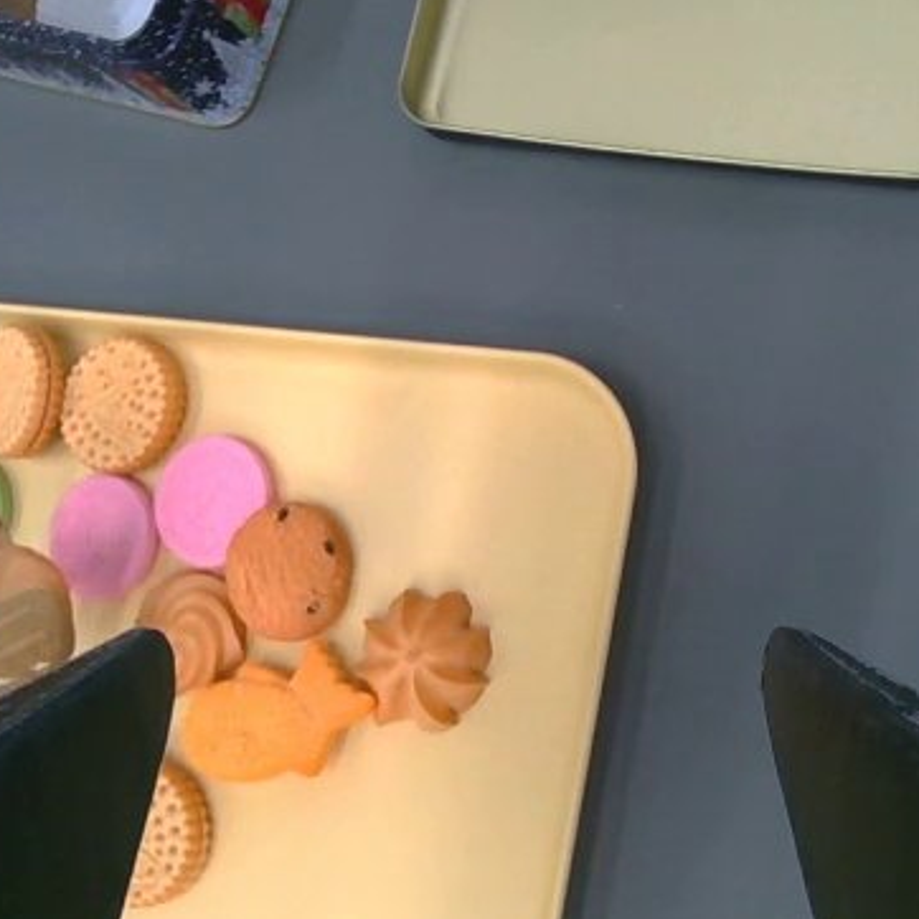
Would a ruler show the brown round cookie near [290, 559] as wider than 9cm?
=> no
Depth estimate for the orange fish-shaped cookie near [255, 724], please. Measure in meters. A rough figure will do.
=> 0.31
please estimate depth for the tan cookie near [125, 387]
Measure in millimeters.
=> 340
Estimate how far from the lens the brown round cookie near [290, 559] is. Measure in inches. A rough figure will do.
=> 12
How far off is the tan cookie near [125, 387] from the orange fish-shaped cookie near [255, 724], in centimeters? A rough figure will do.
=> 12
